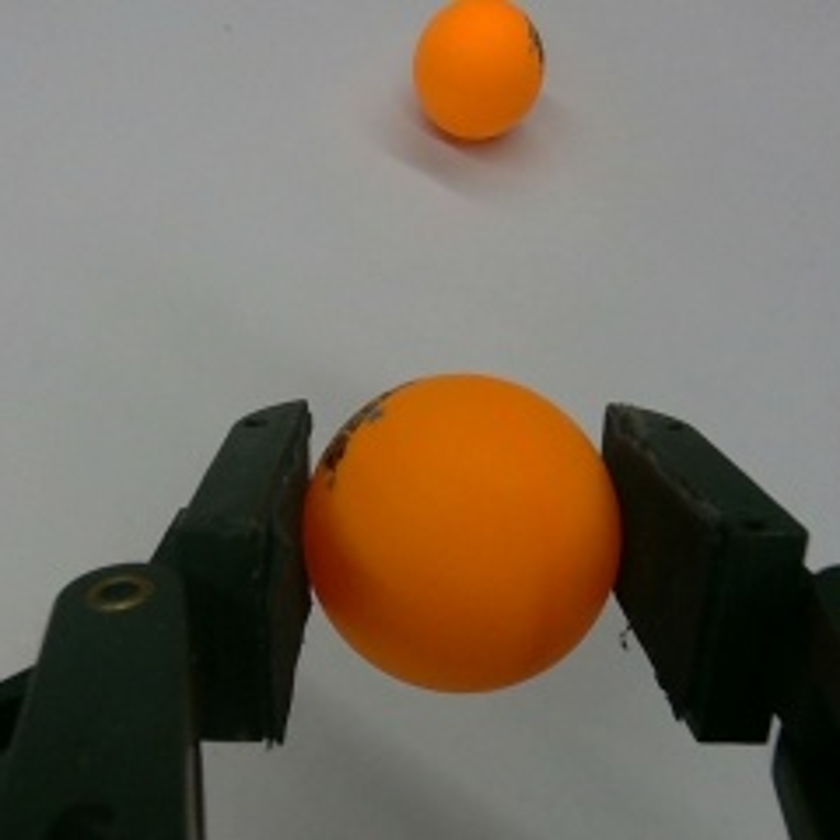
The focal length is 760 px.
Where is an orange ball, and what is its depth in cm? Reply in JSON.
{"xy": [460, 512], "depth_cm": 7.5}
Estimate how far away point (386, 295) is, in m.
0.215
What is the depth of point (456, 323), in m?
0.214
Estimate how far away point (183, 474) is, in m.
0.184
